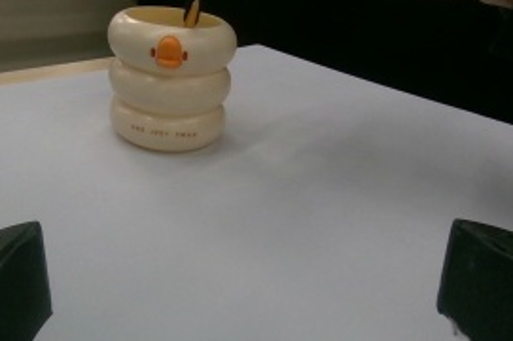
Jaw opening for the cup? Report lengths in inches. ~3.8 in.
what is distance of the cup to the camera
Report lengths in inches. ~11.9 in.
